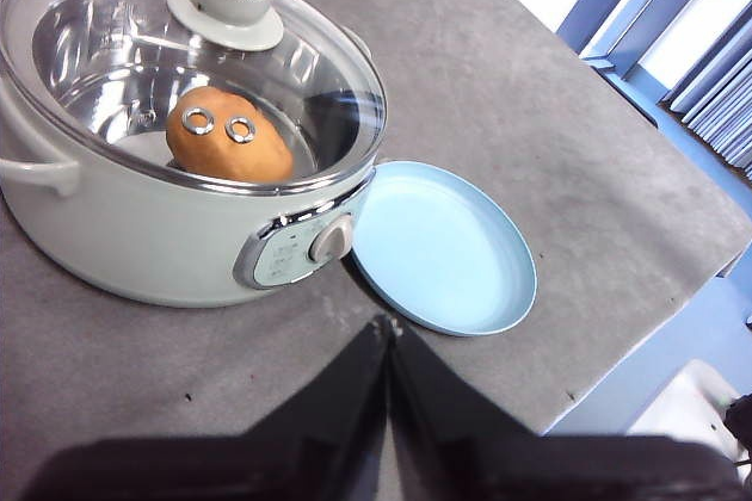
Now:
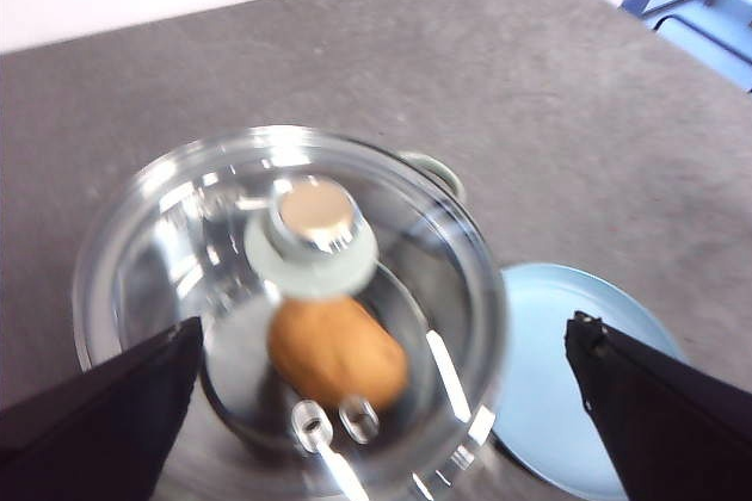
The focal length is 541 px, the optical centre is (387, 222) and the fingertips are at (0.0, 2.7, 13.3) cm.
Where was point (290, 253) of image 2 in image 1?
[206, 2]
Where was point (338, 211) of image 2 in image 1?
out of view
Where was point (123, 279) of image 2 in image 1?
[50, 23]
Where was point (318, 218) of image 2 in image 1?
out of view
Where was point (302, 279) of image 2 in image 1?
[213, 28]
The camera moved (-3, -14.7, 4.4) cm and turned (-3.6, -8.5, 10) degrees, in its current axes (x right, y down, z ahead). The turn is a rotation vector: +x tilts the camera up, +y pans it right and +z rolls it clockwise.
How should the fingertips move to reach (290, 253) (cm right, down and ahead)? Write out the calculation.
In image 1: (206, 2)
Lens distortion: small
Without the rotation = (206, 2) rotated by (3.6, 8.5, -10) degrees = (251, 0)
Disparity in y = 0 − 253 = -253 px
Pixels from centre = 0 − 222 = -222 px
Depth = (focal length × move down − pixels from centre × move ahead) ÷ disparity = (541 × (-14.7) − (-222) × 4.4) ÷ (-253) = (-7952.7 − (-976.8)) ÷ (-253) = -6975.9 ÷ (-253) = 27.6 cm
Right of the camera = (x − centre x) × depth ÷ focal length = (290 − 387) × 27.6 ÷ 541 = -4.9 cm
Down from the camera = (y − centre y) × depth ÷ focal length = (253 − 222) × 27.6 ÷ 541 = 1.6 cm
From the fingertips = (right, down, depth) − fingertips = (-4.9, 1.6, 27.6) − (0.0, 2.7, 13.3) = (-4.9, -1.1, 14.3) cm
Would the fingertips close on that exact spot? no
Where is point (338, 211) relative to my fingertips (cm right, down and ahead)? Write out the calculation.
In image 1: out of view, so can't triangulate
Depth ≈ 28.2 cm
Right of the camera = (x − centre x) × depth ÷ focal length = (338 − 387) × 28.2 ÷ 541 = -2.6 cm
Down from the camera = (y − centre y) × depth ÷ focal length = (211 − 222) × 28.2 ÷ 541 = -0.6 cm
From the fingertips = (right, down, depth) − fingertips = (-2.6, -0.6, 28.2) − (0.0, 2.7, 13.3) = (-2.6, -3.3, 14.9) cm
Would the fingertips close on that exact spot? no
